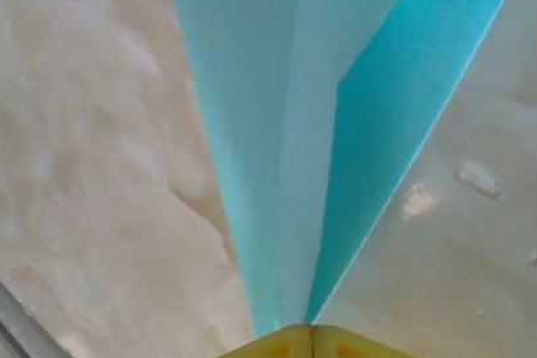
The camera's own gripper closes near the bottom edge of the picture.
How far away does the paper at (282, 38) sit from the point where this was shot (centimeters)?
~9.6 centimetres

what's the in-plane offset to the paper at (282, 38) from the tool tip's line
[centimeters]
left: 0.5 centimetres / up: 5.1 centimetres

